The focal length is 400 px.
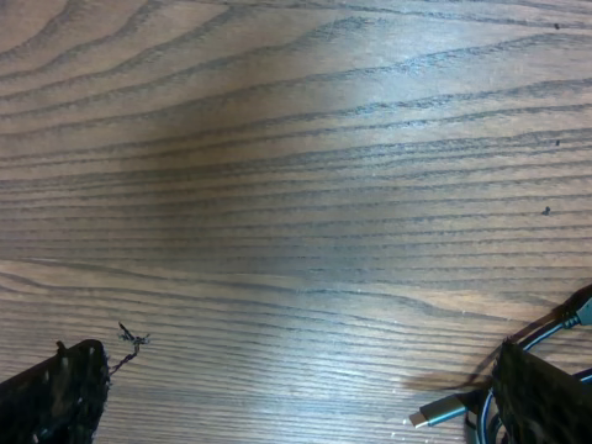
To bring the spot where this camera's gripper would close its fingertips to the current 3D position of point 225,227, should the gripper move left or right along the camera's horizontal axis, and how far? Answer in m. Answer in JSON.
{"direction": "left", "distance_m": 0.035}

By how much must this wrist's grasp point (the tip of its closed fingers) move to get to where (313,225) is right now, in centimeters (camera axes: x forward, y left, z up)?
(9.5, -0.7, 3.2)

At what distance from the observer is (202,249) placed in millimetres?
196

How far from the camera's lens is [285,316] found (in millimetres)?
206

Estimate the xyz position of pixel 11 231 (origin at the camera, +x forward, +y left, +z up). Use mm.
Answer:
(198, 139, -5)

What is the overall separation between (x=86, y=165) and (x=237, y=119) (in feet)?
0.242

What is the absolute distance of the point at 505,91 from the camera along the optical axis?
169 millimetres

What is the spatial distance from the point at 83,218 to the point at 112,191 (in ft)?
0.070

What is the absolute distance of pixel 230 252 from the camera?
19.6 centimetres

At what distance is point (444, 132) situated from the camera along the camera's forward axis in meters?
0.175

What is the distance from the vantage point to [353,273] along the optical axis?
0.197 meters

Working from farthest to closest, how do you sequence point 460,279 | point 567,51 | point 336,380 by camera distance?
point 336,380
point 460,279
point 567,51

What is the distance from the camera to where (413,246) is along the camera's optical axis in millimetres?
191

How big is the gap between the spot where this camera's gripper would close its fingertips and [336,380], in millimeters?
134

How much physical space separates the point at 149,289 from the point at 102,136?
0.077m

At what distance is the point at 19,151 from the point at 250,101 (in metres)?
0.110

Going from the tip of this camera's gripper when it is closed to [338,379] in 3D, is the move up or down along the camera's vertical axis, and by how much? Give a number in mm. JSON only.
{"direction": "down", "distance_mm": 51}

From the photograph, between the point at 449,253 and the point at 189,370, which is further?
the point at 189,370

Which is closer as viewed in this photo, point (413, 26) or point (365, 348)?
point (413, 26)

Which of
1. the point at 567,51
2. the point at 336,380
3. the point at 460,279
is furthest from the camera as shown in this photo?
the point at 336,380

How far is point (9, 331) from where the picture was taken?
216 millimetres

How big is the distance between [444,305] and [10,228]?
21.8 centimetres

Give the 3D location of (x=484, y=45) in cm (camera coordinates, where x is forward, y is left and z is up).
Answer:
(16.3, -7.8, 7.4)

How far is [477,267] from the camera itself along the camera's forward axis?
0.634 ft

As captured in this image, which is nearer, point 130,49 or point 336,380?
point 130,49

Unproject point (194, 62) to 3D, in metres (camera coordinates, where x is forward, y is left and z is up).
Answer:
(0.171, 0.043, 0.068)

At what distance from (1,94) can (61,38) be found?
0.038 m
